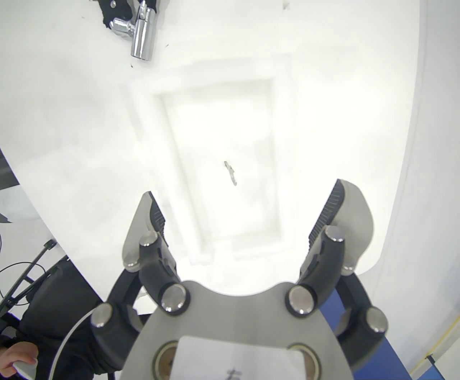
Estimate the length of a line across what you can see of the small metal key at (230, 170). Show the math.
Real span ≈ 4.3 cm
Endpoints: (226, 161), (236, 184)
Span in the image = √((236 − 226)² + (184 − 161)²) = 25 px
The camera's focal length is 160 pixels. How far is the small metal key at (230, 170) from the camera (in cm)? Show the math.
Distance = focal length × real span / span in the image = 160 × 4.3 / 25 = 27.5 cm
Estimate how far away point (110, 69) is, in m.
0.194
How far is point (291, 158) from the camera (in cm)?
26.3
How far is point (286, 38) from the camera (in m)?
0.197
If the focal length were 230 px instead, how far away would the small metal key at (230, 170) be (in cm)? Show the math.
Distance = focal length × real span / span in the image = 230 × 4.3 / 25 = 39.6 cm
